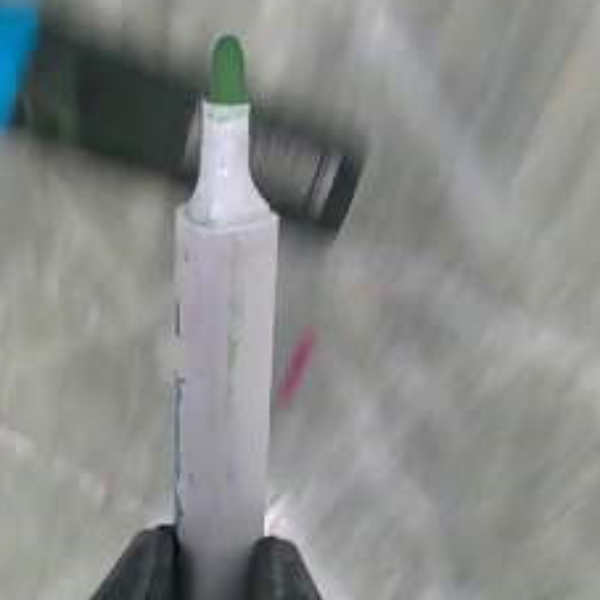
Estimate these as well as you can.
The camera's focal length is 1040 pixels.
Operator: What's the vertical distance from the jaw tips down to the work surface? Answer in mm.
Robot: roughly 88 mm
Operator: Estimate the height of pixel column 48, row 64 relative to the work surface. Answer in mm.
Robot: roughly 17 mm
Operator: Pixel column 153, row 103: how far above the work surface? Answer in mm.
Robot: roughly 15 mm
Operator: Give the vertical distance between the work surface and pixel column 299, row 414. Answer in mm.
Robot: roughly 0 mm
